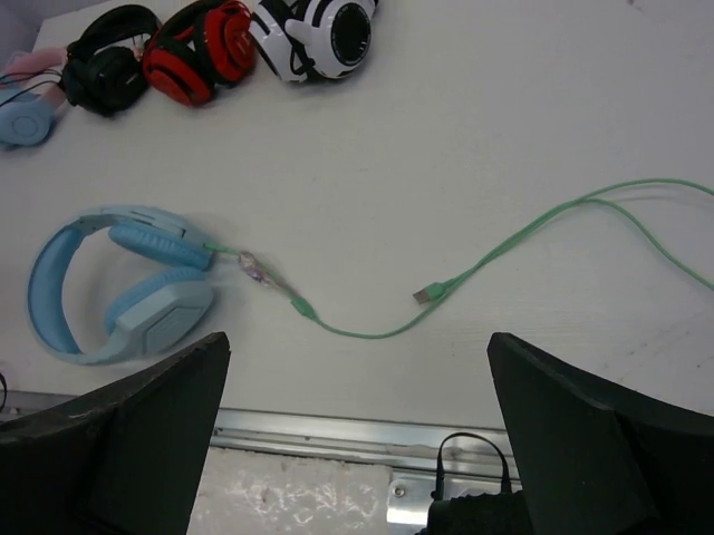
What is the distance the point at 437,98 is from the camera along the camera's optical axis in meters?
0.50

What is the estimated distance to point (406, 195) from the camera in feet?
1.56

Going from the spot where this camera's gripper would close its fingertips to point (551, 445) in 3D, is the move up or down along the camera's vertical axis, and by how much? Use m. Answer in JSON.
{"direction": "down", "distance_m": 0.018}

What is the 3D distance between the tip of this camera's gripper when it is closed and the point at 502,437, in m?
0.28

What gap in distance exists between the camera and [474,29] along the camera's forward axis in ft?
1.70

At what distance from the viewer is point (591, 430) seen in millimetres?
84

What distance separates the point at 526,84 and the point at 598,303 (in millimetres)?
250

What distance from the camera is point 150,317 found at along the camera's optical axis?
0.43 meters

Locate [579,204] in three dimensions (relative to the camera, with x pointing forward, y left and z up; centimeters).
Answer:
(41.4, -20.6, 6.3)

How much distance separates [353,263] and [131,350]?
0.807 ft

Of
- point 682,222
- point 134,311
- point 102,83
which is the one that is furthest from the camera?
point 102,83

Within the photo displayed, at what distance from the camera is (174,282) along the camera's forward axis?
0.44 metres

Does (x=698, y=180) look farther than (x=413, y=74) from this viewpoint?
No

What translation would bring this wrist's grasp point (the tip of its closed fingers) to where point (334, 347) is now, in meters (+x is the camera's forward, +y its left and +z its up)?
(0.299, 0.027, -0.055)

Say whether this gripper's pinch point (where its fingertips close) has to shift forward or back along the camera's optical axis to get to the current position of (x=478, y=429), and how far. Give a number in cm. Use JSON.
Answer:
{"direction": "forward", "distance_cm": 23.3}

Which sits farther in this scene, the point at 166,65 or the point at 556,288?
the point at 166,65

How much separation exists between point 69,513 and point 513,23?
0.58 meters

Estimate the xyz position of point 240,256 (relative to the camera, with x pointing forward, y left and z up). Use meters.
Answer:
(0.480, 0.134, 0.015)

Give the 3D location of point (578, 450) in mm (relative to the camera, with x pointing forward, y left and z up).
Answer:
(89, -44, -37)

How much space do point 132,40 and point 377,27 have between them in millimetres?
399

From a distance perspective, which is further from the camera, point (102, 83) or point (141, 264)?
point (102, 83)

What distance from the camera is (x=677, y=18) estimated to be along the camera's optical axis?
1.444 ft

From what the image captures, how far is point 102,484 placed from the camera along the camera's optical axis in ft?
0.25

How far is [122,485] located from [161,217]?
1.434 feet

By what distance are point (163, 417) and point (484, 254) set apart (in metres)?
0.37

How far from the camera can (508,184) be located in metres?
0.44

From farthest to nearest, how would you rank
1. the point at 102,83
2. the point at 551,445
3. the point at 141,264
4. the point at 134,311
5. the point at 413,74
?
the point at 102,83
the point at 141,264
the point at 413,74
the point at 134,311
the point at 551,445
